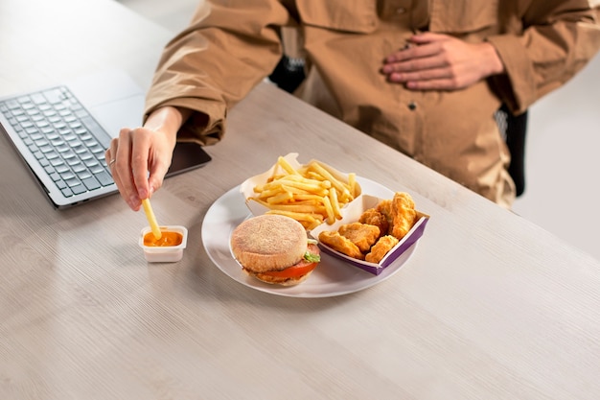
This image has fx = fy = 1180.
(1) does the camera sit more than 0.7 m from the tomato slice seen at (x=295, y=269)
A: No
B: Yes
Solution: B
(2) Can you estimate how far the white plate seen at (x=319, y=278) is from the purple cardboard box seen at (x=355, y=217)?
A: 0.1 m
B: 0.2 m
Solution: A
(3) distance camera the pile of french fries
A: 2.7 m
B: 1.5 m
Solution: B
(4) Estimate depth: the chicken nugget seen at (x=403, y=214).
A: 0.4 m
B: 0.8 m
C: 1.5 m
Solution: C
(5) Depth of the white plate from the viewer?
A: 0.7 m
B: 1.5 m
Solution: B
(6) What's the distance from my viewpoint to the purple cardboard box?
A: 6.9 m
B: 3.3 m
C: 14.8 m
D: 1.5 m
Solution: D
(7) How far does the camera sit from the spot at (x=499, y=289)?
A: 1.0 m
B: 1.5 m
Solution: B
